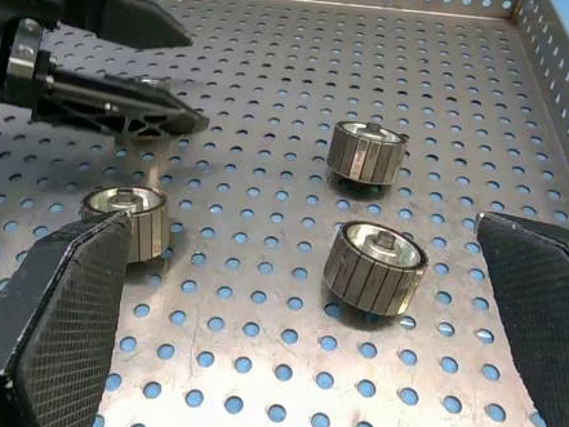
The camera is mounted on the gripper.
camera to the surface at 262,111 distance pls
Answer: 305 millimetres
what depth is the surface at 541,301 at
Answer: 85 millimetres
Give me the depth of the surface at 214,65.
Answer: 337 millimetres
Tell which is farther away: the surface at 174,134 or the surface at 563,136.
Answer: the surface at 563,136
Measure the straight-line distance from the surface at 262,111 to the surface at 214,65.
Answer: 61 millimetres
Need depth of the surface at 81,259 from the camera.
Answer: 75 millimetres
